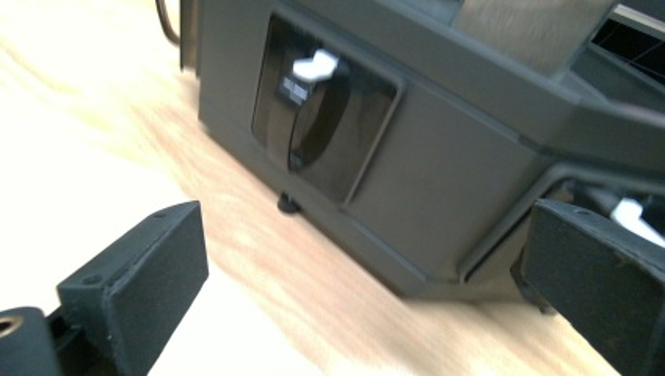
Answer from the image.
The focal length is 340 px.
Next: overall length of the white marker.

About 1.9cm.

